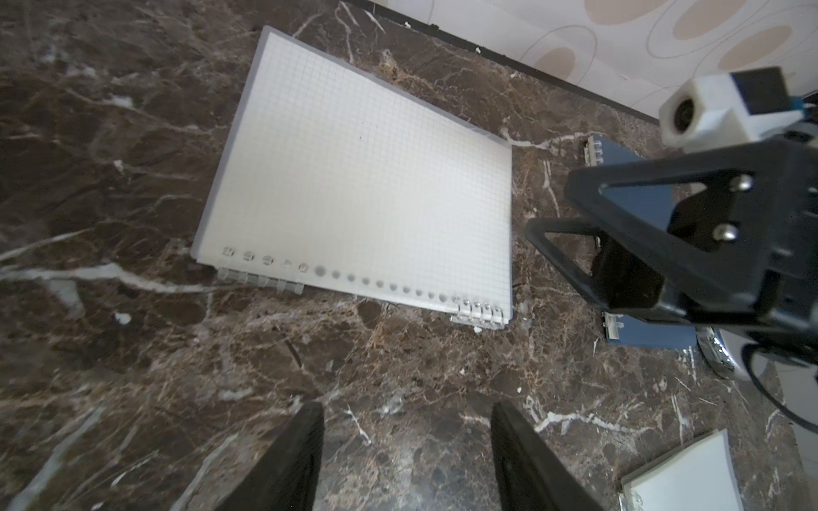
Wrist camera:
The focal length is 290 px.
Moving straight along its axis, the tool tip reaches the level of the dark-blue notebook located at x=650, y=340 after 16.3 centimetres.
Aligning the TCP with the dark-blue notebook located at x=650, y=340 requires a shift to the right.
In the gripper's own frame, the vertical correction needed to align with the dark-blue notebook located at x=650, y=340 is 12.0 centimetres down.
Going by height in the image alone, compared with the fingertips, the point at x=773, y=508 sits lower.
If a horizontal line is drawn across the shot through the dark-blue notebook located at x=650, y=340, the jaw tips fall below it.
